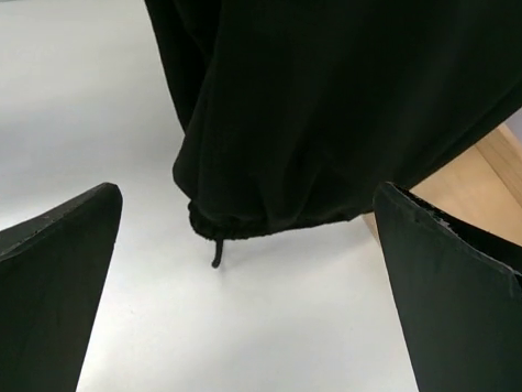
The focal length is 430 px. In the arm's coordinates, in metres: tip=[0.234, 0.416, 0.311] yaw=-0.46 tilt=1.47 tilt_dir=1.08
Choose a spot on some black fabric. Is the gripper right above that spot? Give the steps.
Black fabric: at (382, 11)
Where the gripper would land: (161, 335)
Offset right in the picture ≈ 0.049 m
Offset up in the picture ≈ 0.073 m
Picture right, in the arm's axes = (cos(yaw), sin(yaw)) = (cos(-0.46), sin(-0.46)) = (0.896, -0.444)
Picture up, in the arm's axes = (-sin(yaw), cos(yaw)) = (0.444, 0.896)
Move = offset right * picture right + offset up * picture up = 0.049 * (0.896, -0.444) + 0.073 * (0.444, 0.896) = (0.076, 0.044) m
Goal = tip + move = (0.234, 0.416) + (0.076, 0.044) = (0.310, 0.460) m
Distance to move = sqrt(0.076^2 + 0.044^2) = 0.088 m
Lined up (within 0.02 m)? 0.088 >= 0.02, so no
